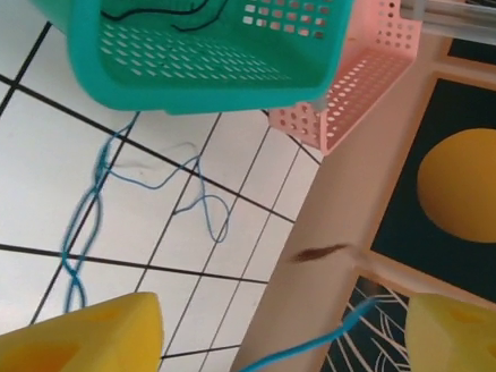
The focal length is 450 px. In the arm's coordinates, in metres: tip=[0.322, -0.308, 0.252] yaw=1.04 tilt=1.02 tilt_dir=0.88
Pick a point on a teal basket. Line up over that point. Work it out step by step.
Teal basket: at (202, 84)
Where the gripper would land: left of the image
Gap right in the image ~ 0.130 m
Gap up in the image ~ -0.035 m
Image right, in the arm's axes = (cos(yaw), sin(yaw)) = (cos(1.04), sin(1.04)) = (0.506, 0.862)
Image up, in the arm's axes = (-sin(yaw), cos(yaw)) = (-0.862, 0.506)
Move = gap right * image right + gap up * image up = 0.130 * (0.506, 0.862) + (-0.035) * (-0.862, 0.506) = (0.096, 0.094) m
Goal = tip + move = (0.322, -0.308) + (0.096, 0.094) = (0.418, -0.214) m
Distance to move = sqrt(0.096**2 + 0.094**2) = 0.134 m
Lined up to begin with (within 0.02 m)? 0.134 >= 0.02, so no
